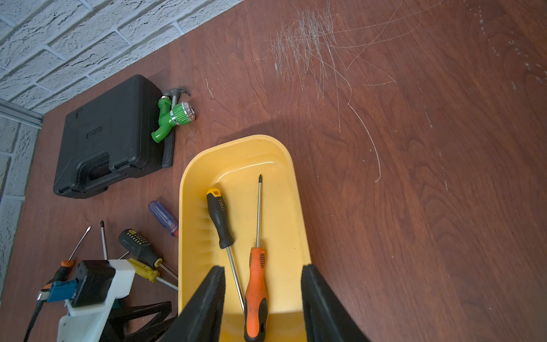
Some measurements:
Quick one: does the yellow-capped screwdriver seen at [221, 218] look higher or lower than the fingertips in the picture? Higher.
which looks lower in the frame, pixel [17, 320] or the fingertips Pixel [17, 320].
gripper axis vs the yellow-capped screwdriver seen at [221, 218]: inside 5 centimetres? No.
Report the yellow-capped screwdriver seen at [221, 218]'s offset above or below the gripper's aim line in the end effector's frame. Down 10.6 centimetres.
